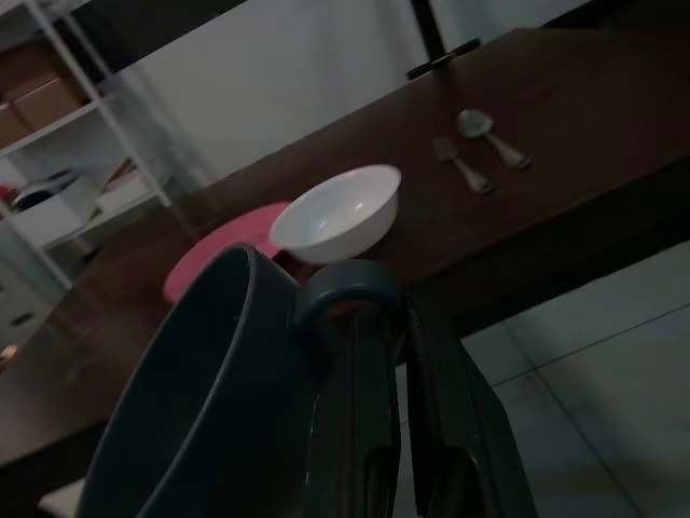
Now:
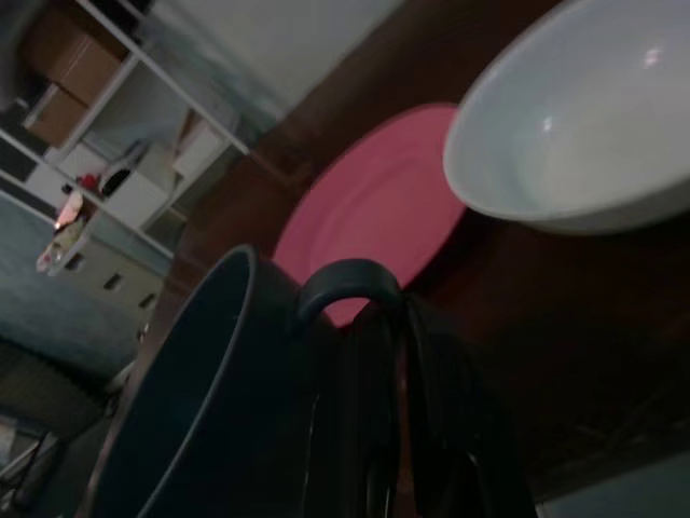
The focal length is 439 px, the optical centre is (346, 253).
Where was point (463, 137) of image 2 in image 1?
[284, 227]
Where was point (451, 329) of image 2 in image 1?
on the gripper
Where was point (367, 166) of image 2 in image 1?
[245, 234]
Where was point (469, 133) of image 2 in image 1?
[287, 226]
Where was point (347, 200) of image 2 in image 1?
hidden
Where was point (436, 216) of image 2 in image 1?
hidden
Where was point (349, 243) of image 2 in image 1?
hidden
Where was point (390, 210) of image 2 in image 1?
hidden
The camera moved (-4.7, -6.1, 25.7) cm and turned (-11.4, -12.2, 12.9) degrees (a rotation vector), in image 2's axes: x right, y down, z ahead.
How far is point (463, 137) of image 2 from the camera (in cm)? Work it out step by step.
Match in image 1: (284, 227)
Lens distortion: small
With the camera's turn undone = (284, 227) rotated by (11.4, 12.2, -12.9) degrees = (363, 143)
Shift in x = 363 - 463 = -100 px
Pixels from centre = 363 - 346 = 17 px
Depth = (focal length * move right - pixels from centre * move ahead) / shift = (439 * (-4.7) - 17 * 25.7) / (-100) = (-2063.3 - 436.9) / (-100) = -2500.2 / (-100) = 25.0 cm
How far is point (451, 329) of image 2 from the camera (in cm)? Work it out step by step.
Match in image 1: it moves with the camera, so can't triangulate
Depth by eye ≈ 8.8 cm
